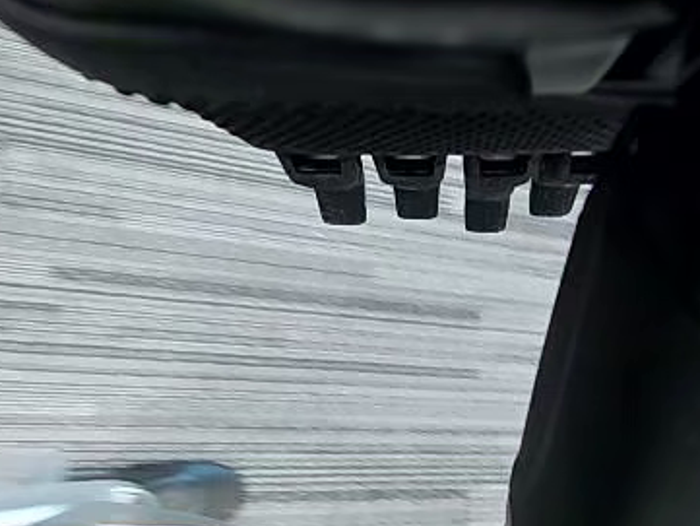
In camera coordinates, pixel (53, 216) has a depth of 24 inches.
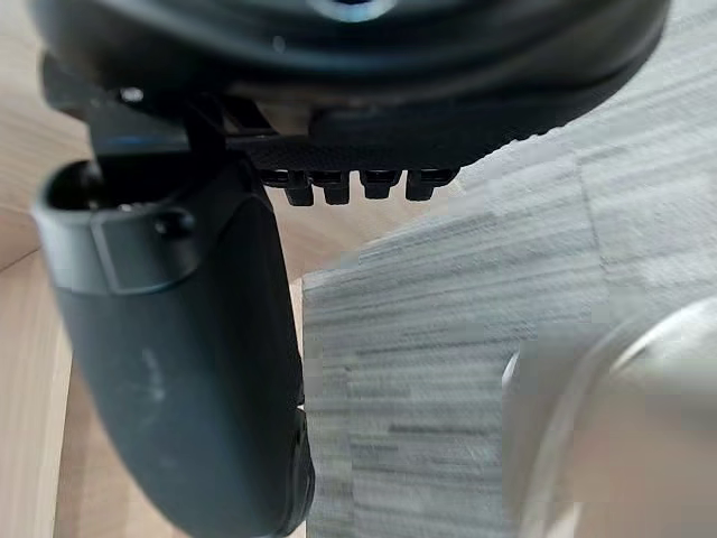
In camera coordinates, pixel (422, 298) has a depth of 27 inches.
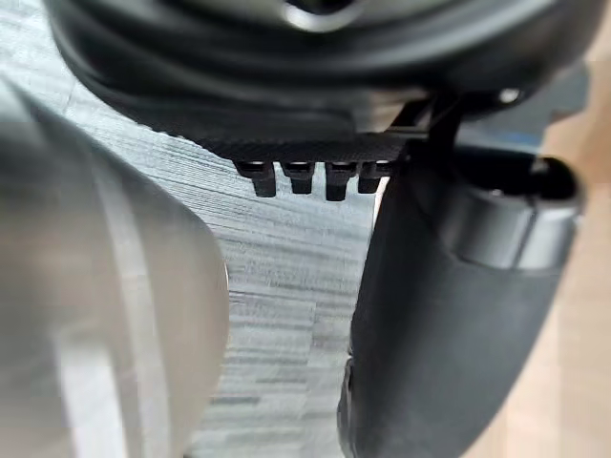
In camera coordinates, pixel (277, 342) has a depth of 22 inches.
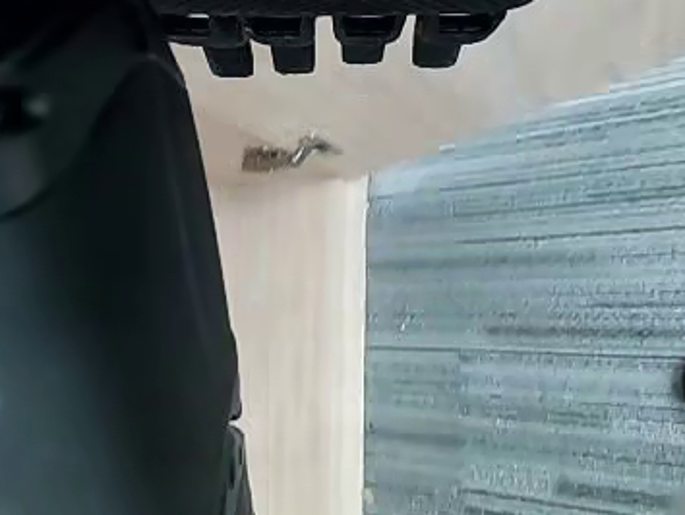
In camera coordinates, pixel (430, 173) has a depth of 28 inches.
